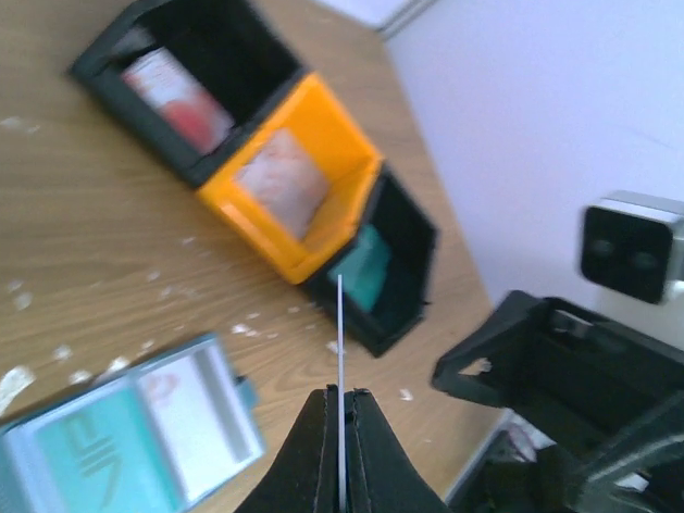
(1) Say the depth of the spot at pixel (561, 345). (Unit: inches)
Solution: Its depth is about 9.0 in.
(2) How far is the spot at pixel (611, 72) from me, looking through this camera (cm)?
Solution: Maybe 64.4 cm.
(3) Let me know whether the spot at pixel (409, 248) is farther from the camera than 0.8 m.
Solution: no
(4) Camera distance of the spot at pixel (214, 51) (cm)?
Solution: I'd estimate 43.1 cm.
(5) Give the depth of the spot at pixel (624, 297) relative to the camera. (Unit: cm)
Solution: Its depth is about 22.2 cm.
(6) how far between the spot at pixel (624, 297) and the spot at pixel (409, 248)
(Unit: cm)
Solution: Around 31.6 cm, point to point.
